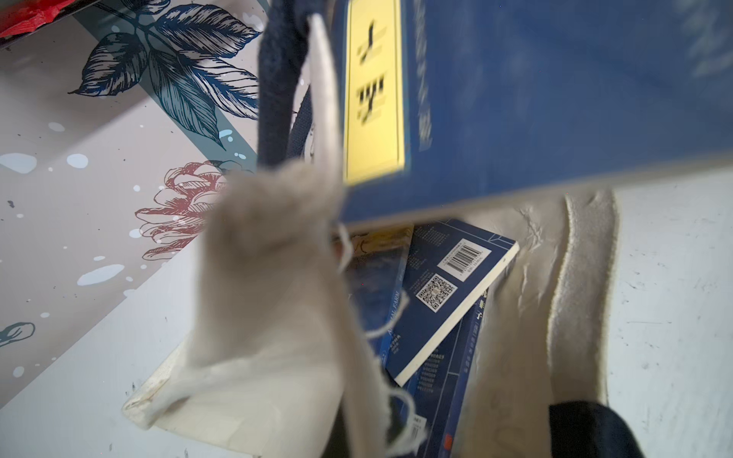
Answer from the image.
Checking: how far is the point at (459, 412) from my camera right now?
about 16.8cm
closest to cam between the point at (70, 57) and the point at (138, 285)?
the point at (70, 57)
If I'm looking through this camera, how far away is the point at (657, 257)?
about 21.7cm
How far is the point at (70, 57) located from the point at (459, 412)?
about 66.5cm
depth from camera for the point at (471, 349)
about 18.9cm
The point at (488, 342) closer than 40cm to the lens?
yep
